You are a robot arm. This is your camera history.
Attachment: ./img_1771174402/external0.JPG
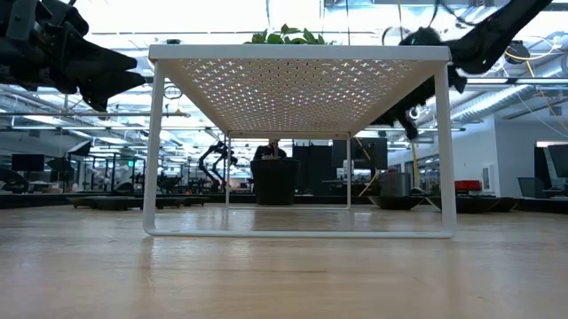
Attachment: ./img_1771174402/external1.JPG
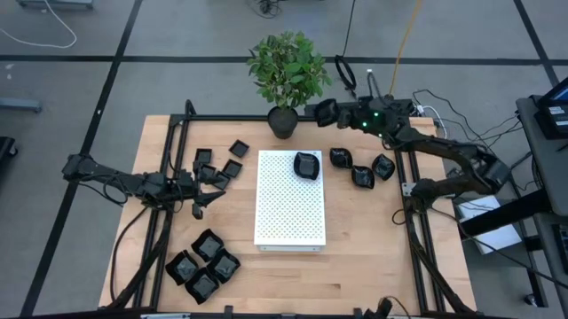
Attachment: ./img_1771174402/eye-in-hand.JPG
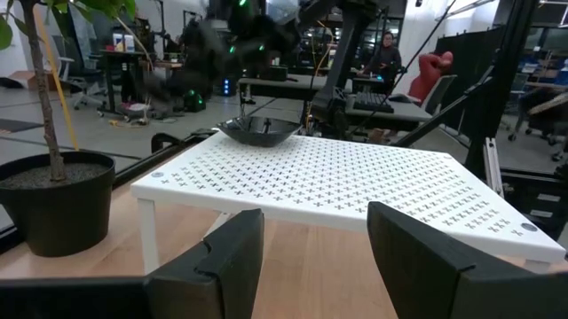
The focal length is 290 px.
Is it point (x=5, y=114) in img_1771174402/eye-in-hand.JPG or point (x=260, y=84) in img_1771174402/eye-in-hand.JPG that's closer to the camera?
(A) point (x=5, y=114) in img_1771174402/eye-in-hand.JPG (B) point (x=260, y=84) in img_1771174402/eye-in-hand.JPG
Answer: (B) point (x=260, y=84) in img_1771174402/eye-in-hand.JPG
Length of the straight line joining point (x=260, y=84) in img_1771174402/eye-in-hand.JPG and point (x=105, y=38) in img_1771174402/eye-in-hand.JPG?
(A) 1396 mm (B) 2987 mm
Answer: (B) 2987 mm
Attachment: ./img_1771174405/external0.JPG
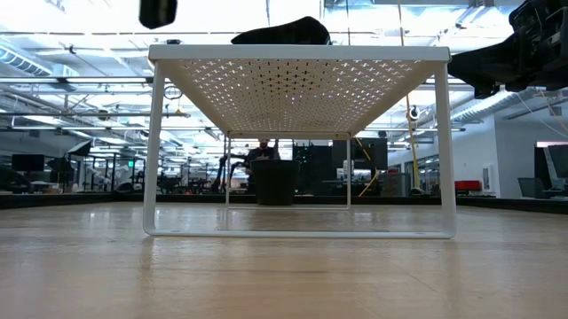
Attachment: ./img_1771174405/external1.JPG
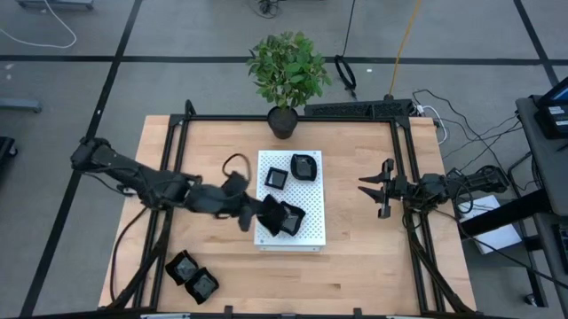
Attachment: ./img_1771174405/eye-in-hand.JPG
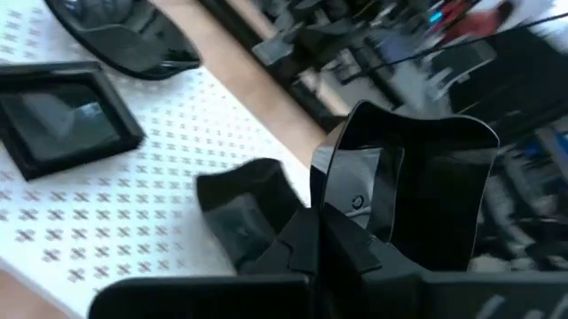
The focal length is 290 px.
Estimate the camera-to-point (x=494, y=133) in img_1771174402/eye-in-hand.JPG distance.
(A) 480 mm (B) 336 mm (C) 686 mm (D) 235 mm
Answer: (C) 686 mm
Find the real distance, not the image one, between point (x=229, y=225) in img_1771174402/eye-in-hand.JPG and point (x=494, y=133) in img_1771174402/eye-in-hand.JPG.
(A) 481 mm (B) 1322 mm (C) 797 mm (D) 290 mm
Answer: (C) 797 mm
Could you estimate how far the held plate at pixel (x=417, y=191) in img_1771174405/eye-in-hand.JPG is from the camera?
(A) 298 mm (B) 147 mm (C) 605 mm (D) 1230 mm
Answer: (B) 147 mm
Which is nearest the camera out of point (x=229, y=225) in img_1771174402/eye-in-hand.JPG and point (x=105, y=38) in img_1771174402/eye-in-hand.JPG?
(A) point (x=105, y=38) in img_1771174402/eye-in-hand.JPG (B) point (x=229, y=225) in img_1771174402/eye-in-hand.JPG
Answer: (B) point (x=229, y=225) in img_1771174402/eye-in-hand.JPG
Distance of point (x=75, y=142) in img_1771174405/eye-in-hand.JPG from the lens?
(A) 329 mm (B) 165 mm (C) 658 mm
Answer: (B) 165 mm
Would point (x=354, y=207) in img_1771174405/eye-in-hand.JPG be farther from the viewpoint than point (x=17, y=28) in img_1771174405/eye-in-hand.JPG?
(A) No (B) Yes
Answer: (A) No
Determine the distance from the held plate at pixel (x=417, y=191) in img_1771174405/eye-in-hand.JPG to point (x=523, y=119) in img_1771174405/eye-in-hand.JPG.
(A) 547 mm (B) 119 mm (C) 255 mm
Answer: (A) 547 mm
